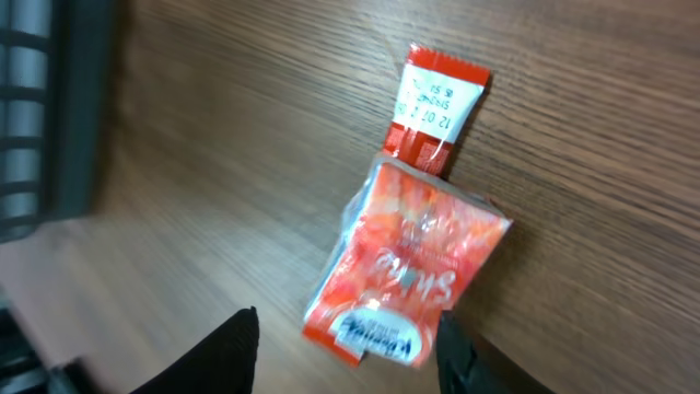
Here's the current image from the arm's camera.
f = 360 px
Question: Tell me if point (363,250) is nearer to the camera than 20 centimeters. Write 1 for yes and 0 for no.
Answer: 1

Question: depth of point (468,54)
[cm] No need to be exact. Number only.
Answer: 15

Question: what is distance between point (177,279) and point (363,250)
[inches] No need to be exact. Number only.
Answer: 7

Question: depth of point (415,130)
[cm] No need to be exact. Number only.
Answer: 15

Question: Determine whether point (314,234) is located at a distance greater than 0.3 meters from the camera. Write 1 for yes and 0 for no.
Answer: 0

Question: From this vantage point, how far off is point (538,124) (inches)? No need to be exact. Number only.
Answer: 5

